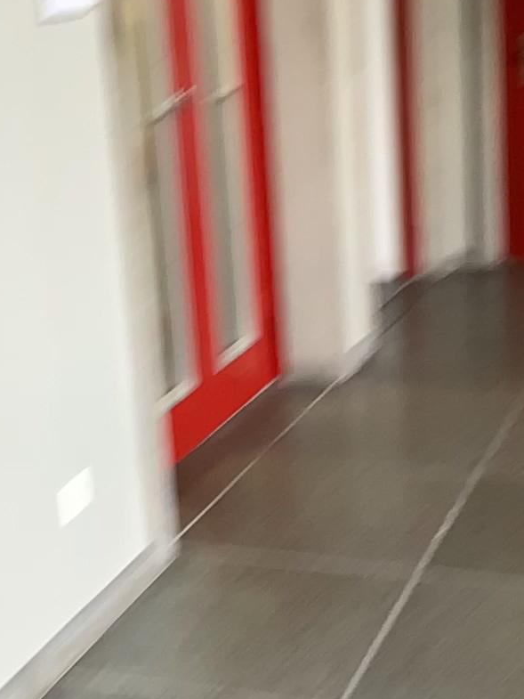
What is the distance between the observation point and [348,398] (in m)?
4.96

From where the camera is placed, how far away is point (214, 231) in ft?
15.4

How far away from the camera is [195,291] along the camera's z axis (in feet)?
14.9

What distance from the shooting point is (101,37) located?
338 centimetres

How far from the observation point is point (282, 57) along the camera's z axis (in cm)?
494

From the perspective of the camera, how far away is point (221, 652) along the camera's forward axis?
10.7 ft

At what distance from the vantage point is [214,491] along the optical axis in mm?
4193

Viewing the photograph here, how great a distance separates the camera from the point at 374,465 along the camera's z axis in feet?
14.2
